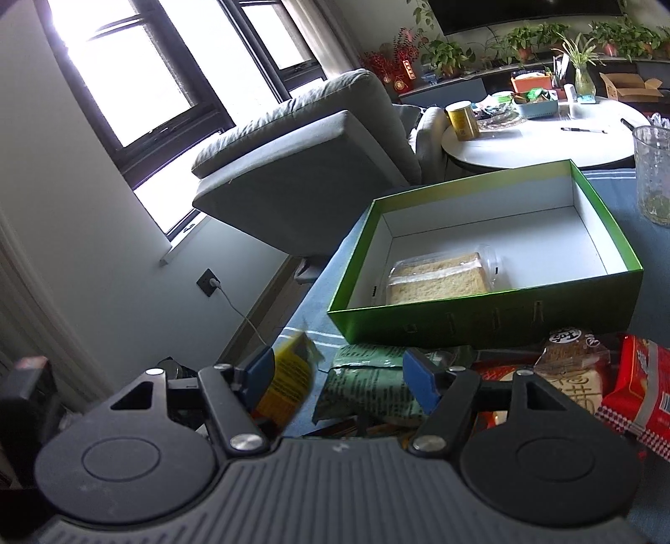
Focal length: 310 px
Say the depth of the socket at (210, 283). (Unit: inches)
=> 45.9 inches, roughly.
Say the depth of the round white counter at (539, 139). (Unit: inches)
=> 26.0 inches, roughly.
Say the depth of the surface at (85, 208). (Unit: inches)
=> 29.6 inches, roughly.
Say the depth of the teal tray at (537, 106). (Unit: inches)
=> 28.7 inches, roughly.
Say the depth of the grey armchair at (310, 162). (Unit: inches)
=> 23.6 inches, roughly.
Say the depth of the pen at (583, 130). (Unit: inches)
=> 23.4 inches, roughly.
